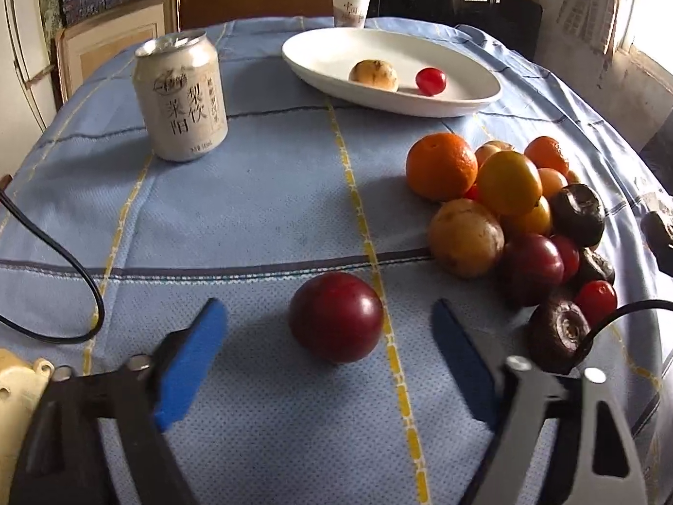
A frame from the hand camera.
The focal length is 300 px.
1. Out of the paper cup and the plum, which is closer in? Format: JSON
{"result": "plum"}
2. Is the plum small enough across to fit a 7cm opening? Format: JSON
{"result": true}
